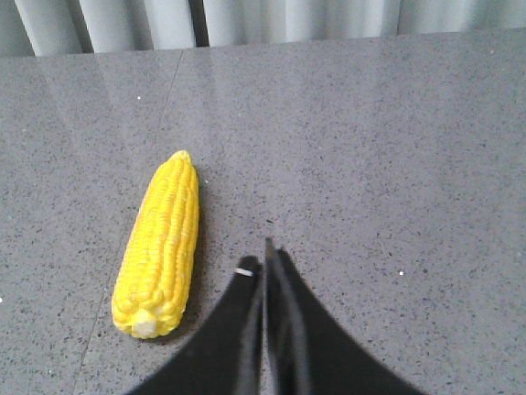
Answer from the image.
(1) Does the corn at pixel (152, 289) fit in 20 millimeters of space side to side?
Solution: No.
